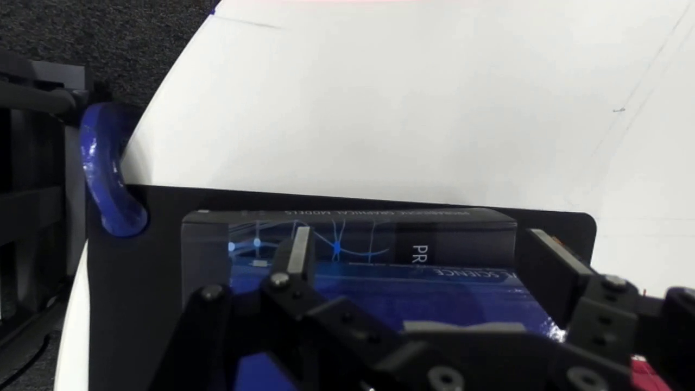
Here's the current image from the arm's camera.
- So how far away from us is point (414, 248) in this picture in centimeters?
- 26.4 cm
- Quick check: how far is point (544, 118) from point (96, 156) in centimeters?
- 34.8 cm
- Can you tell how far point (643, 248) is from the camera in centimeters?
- 37.5 cm
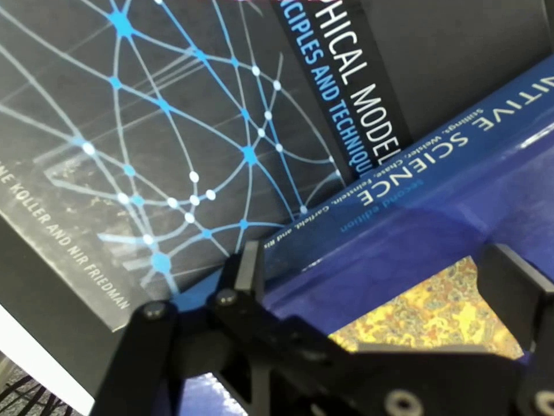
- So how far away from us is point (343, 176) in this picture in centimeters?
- 17.5 cm
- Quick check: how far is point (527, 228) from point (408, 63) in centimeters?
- 7.8 cm
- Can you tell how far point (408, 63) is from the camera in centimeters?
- 15.6 cm
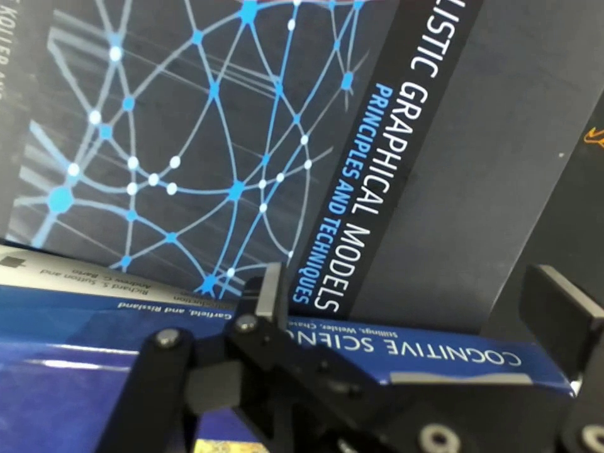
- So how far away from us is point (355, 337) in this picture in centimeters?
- 18.1 cm
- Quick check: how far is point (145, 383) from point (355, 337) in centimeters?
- 10.6 cm
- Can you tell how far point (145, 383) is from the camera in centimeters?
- 9.2 cm
